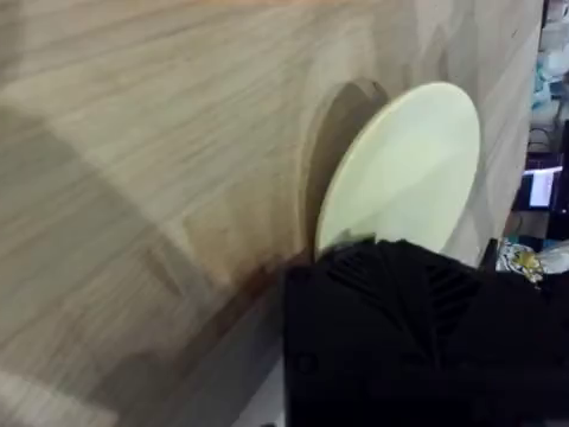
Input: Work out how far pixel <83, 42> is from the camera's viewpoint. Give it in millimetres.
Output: Close to 89 mm.
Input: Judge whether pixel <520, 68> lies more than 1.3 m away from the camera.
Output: no
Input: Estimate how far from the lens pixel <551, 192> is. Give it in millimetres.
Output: It's about 2323 mm away.
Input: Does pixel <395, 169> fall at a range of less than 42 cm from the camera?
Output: yes
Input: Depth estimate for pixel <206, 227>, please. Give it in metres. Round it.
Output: I'd say 0.13 m.
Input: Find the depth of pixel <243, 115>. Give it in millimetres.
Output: Maybe 135 mm.
